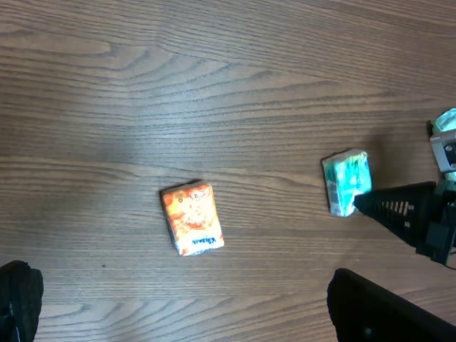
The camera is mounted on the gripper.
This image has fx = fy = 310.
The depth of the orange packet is 32.5 cm.
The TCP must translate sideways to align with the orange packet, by 0.6 cm right.
